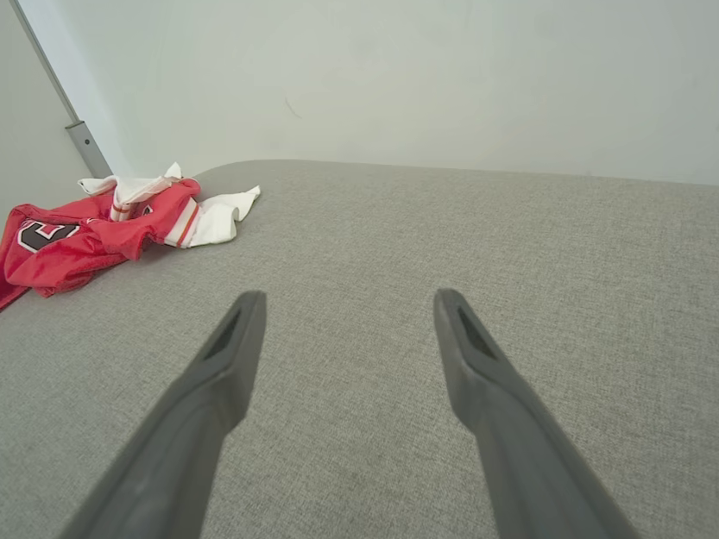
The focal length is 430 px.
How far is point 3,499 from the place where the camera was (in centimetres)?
20.4

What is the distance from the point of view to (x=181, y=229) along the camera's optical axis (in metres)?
0.342

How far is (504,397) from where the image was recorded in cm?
7.7

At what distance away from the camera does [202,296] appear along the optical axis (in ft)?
0.936

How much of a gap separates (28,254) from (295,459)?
0.326m

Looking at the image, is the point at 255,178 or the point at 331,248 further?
the point at 255,178

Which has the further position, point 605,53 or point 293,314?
point 605,53

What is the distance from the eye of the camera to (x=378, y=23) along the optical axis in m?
0.506

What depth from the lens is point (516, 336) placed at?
7.84 inches

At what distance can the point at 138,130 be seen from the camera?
3.009 feet

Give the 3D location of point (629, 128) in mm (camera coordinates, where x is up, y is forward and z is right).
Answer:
(146, 426, 280)

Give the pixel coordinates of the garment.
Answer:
(80, 242)

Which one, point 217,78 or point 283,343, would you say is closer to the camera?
point 283,343

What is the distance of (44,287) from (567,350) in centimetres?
37.4

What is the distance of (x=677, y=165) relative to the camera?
421 millimetres

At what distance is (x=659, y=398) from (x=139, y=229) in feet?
1.117

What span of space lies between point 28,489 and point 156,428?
207 millimetres

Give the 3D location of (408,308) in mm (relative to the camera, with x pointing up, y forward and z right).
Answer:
(-21, 230, 26)
